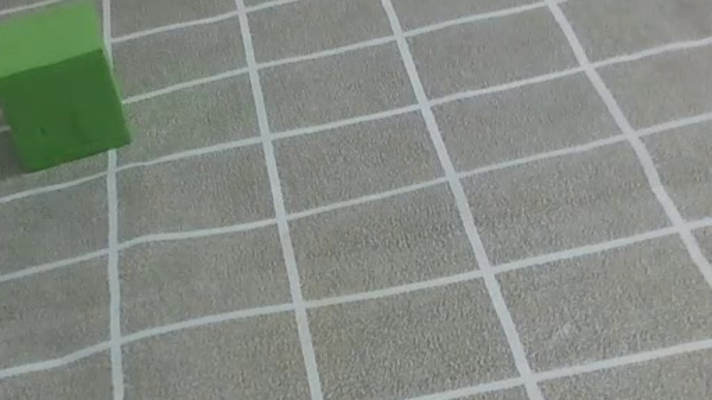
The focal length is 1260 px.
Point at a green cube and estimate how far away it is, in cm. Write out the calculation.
Pixel: (55, 87)
Edge pixels: (34, 11), (74, 159)
Apparent size = sqrt((74 - 34)^2 + (159 - 11)^2) = 153 px
Real size: about 4.9 cm
Depth = focal length * real size / apparent size = 1260 * 4.9 / 153 = 40.4 cm
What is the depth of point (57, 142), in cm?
39.8
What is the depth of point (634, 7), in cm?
39.9
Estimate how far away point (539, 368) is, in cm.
29.5
